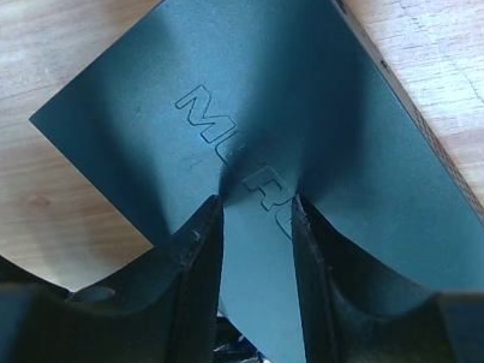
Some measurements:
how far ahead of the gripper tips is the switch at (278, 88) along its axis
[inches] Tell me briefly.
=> Estimated 0.7 inches.
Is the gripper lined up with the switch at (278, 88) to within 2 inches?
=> Yes.
